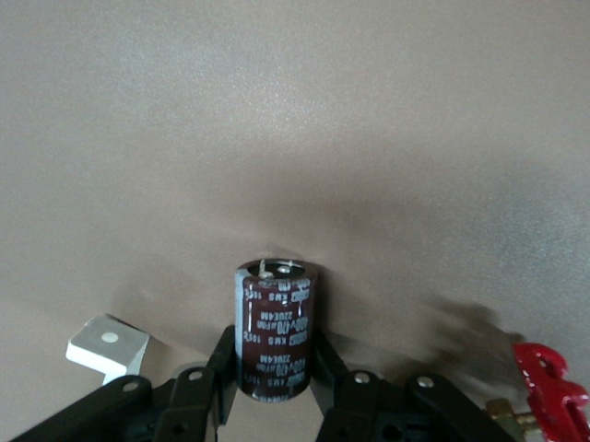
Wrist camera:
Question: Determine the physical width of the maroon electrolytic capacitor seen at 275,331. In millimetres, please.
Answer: about 28 mm

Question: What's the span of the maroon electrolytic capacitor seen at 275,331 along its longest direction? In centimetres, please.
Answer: about 5.2 cm

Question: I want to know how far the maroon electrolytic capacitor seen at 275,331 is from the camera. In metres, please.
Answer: about 0.124 m

